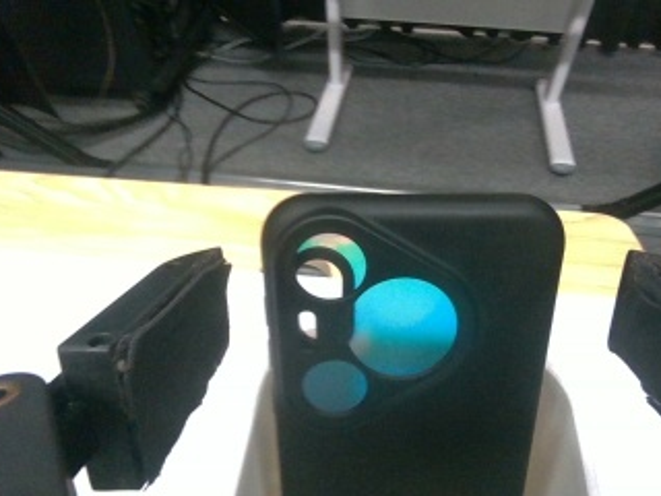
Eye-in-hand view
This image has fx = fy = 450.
<question>Find out if point [250, 172] is farther than 0.6 meters from the camera</question>
<answer>Yep.</answer>
<question>Of point [195, 139] and point [19, 296], which lies nearer to the camera?</question>
<answer>Between point [195, 139] and point [19, 296], the one more in the foreground is point [19, 296].</answer>
<question>I need the actual distance from point [205, 69] to point [250, 172], not the on-screen one.</question>
<answer>The Euclidean distance from point [205, 69] to point [250, 172] measures 0.63 meters.</answer>
<question>Say the depth of point [488, 284].</question>
<answer>Point [488, 284] has a depth from the camera of 0.11 meters.</answer>
